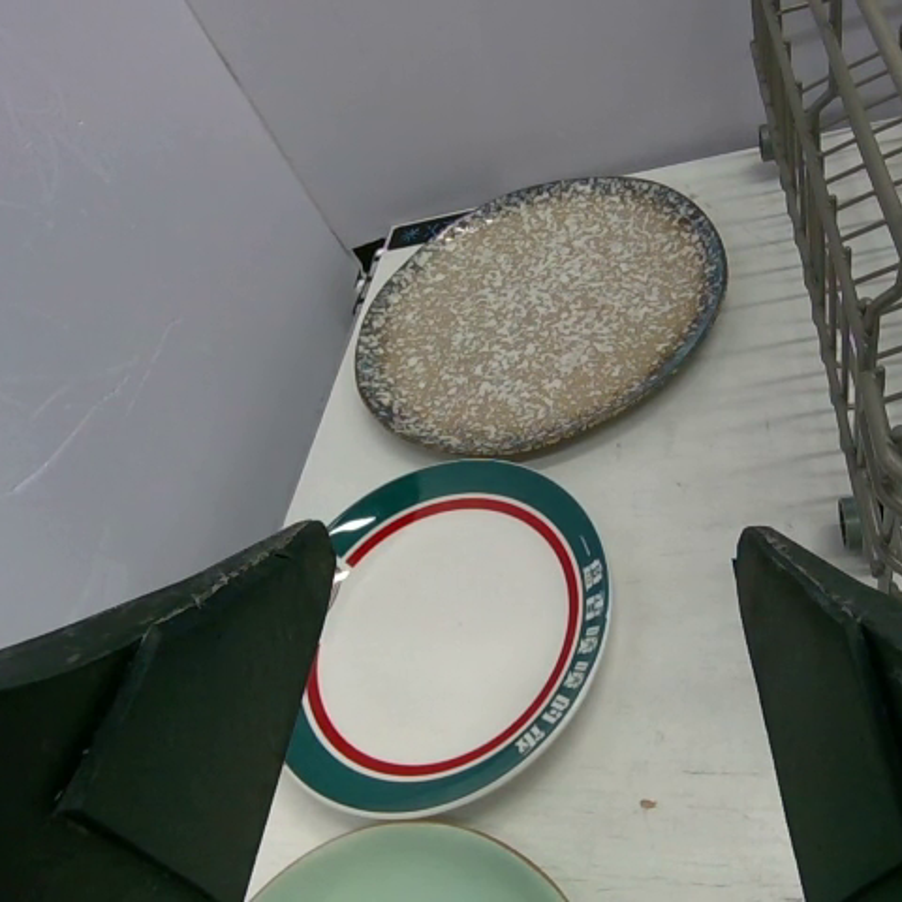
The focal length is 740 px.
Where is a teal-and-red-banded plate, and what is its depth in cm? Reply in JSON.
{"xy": [465, 634], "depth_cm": 39.2}
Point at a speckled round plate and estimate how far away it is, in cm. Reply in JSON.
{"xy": [557, 305], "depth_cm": 53.1}
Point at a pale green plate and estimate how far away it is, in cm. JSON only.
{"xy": [393, 863], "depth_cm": 31.9}
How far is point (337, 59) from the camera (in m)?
0.561
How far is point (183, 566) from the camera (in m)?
0.453
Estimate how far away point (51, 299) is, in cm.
39.3
